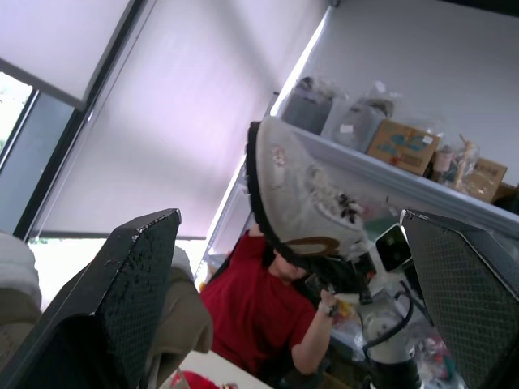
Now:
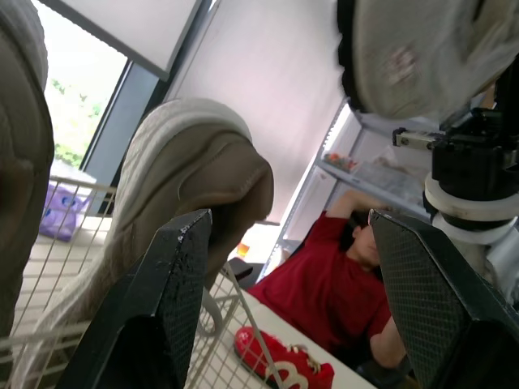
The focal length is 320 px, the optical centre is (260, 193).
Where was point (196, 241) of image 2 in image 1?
on the gripper
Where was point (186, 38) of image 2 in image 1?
[103, 67]
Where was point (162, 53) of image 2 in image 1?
[78, 82]
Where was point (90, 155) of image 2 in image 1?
out of view
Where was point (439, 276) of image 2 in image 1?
on the gripper
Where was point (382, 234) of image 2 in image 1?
on the gripper
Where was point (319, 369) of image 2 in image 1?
out of view
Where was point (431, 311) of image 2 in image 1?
on the gripper
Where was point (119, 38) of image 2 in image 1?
[27, 67]
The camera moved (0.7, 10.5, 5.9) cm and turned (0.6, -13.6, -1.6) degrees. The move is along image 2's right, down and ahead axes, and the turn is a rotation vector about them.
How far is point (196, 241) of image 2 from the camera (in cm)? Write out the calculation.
Same point in image 1: it moves with the camera, so can't triangulate
Estimated depth ≈ 8.6 cm
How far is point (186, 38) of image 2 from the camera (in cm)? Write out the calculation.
Same point in image 1: (103, 67)
Lens distortion: small
With the camera's turn undone = (103, 67) rotated by (-0.6, 13.6, 1.6) degrees = (192, 78)
Parallax in y = 78 − 38 = 40 px
Pixels from centre = 78 − 193 = -115 px
Depth = (focal length × move down − pixels from centre × move ahead) ÷ parallax = (320 × 10.5 − (-115) × 5.9) ÷ 40 = (3360 − (-678.5)) ÷ 40 = 4038.5 ÷ 40 = 101.0 cm
